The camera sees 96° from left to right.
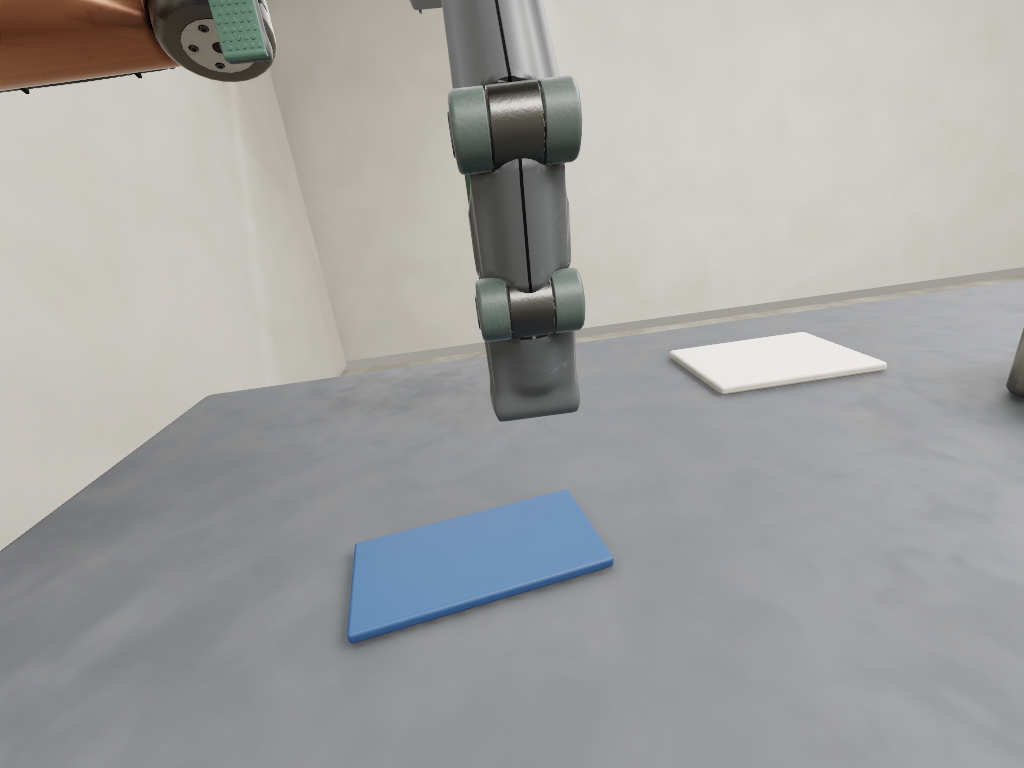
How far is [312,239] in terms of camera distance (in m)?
2.95

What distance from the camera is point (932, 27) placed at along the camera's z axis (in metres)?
3.00

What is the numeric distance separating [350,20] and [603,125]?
1626 mm

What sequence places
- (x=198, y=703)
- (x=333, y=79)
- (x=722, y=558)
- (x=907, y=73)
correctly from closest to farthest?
(x=198, y=703), (x=722, y=558), (x=333, y=79), (x=907, y=73)

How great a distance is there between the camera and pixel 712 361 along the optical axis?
41.5cm

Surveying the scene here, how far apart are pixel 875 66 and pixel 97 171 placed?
424.3 centimetres

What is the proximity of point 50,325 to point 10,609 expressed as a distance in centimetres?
117.6

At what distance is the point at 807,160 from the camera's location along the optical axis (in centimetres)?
322.3

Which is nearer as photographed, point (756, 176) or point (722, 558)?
point (722, 558)

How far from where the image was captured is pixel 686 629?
0.593ft

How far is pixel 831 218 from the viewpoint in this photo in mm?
3388

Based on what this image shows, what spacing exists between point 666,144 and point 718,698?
3533 mm

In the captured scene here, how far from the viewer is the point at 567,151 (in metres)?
0.10

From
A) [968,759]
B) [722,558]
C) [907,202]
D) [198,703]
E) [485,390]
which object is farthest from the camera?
[907,202]

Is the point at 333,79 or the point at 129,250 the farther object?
the point at 333,79

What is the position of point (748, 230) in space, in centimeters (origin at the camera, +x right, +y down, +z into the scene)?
(171.9, -111.6, 335.7)

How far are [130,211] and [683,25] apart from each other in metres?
3.15

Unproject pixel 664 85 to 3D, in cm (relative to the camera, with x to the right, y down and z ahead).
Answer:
(97.9, -191.7, 296.5)

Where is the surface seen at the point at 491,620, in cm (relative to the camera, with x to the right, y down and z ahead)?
(-0.9, 10.0, 19.5)

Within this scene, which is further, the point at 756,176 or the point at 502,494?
the point at 756,176

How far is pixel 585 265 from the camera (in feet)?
10.92

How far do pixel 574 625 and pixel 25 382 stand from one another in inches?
52.22

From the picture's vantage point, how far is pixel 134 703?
0.18 meters
